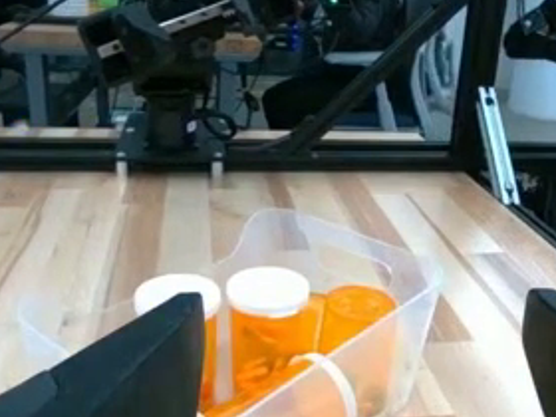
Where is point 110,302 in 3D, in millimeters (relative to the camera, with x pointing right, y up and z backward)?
(-125, -71, -488)

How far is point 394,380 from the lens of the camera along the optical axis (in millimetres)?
366

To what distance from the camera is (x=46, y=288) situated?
1.656ft

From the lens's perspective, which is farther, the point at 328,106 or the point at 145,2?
the point at 328,106

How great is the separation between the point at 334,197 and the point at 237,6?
258 mm

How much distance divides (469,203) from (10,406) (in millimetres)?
688

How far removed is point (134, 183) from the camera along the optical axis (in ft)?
2.414

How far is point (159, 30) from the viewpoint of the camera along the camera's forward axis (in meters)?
0.536

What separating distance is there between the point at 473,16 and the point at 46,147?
1.772 ft

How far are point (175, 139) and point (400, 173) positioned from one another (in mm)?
279

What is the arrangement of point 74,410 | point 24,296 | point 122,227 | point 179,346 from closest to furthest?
point 74,410, point 179,346, point 24,296, point 122,227

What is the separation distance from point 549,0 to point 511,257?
0.561 m

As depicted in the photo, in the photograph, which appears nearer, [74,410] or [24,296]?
[74,410]

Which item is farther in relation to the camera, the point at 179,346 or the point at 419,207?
the point at 419,207

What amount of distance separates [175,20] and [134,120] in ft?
1.007

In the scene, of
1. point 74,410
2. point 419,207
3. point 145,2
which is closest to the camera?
point 74,410

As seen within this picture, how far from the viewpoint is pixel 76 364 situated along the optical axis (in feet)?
0.258

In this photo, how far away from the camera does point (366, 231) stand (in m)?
0.629

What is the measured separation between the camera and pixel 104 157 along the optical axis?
0.773 meters

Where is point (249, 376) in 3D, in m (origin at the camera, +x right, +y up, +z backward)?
(-0.015, -0.091, -0.349)

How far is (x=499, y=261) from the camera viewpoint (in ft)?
1.887

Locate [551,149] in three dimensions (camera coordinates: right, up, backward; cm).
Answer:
(36.7, 7.9, -84.2)

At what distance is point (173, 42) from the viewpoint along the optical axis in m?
0.550
